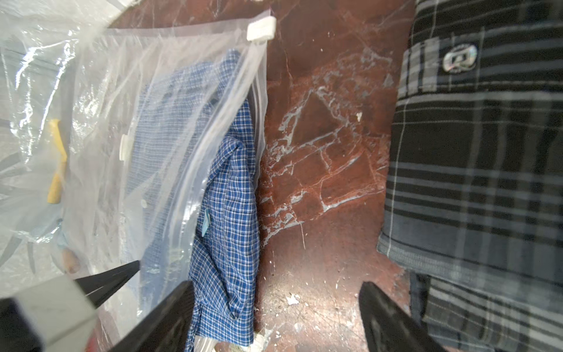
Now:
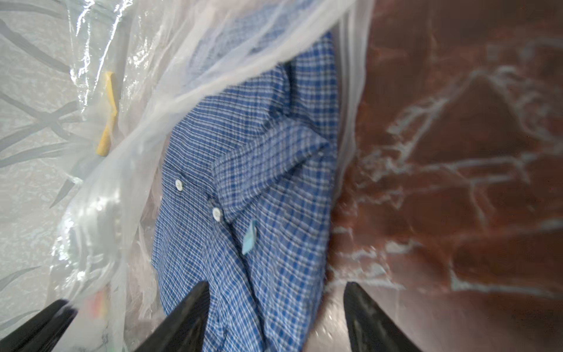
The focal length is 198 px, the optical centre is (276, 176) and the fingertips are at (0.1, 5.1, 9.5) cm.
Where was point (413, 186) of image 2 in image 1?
[296, 159]
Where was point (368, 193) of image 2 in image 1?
[276, 170]
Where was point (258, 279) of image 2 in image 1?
[217, 253]
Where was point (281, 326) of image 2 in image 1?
[237, 277]
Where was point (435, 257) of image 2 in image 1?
[314, 197]
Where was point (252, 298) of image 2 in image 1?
[215, 269]
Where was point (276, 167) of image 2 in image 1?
[214, 165]
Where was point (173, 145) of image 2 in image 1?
[134, 172]
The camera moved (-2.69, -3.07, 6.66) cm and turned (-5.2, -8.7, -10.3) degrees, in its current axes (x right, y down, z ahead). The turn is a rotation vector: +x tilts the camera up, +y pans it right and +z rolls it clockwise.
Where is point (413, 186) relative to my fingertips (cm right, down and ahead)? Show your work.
Same point in image 1: (296, 159)
Lens distortion: small
Corrected for the turn = (296, 159) rotated by (5.2, 8.7, 10.3) degrees = (332, 147)
Disparity in x = 332 - 413 = -81 px
Pixels from centre = 332 - 276 = 56 px
Depth = (focal length × move right - pixels from centre × move ahead) / disparity = (198 × (-2.69) - 56 × 6.66) / (-81) = (-532.62 - 372.96) / (-81) = -905.58 / (-81) = 11.2 cm
Right of the camera = (x - centre x) × depth / focal length = (413 - 276) × 11.2 / 198 = 7.7 cm
Down from the camera = (y - centre y) × depth / focal length = (186 - 176) × 11.2 / 198 = 0.6 cm
From the fingertips = (right, down, depth) - fingertips = (7.7, 0.6, 11.2) - (0.1, 5.1, 9.5) = (7.6, -4.5, 1.7) cm
Would the fingertips close on that exact spot? no
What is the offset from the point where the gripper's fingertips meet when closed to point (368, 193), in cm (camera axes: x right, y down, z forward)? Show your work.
Same point in image 1: (276, 170)
Lens distortion: small
Corrected for the turn = (276, 170) rotated by (5.2, 8.7, 10.3) degrees = (309, 155)
Disparity in x = 309 - 368 = -59 px
Pixels from centre = 309 - 276 = 33 px
Depth = (focal length × move right - pixels from centre × move ahead) / disparity = (198 × (-2.69) - 33 × 6.66) / (-59) = (-532.62 - 219.78) / (-59) = -752.4 / (-59) = 12.8 cm
Right of the camera = (x - centre x) × depth / focal length = (368 - 276) × 12.8 / 198 = 5.9 cm
Down from the camera = (y - centre y) × depth / focal length = (193 - 176) × 12.8 / 198 = 1.1 cm
From the fingertips = (right, down, depth) - fingertips = (5.9, 1.1, 12.8) - (0.1, 5.1, 9.5) = (5.8, -4.0, 3.3) cm
Would the fingertips close on that exact spot? no
